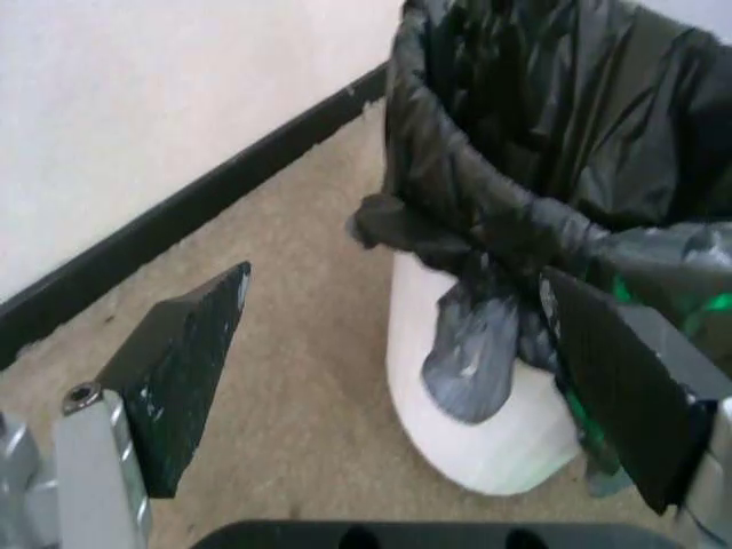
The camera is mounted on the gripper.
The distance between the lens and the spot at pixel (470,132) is 35.3 cm.
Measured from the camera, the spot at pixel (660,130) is 30.0 cm away.
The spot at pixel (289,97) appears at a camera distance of 56.1 cm.
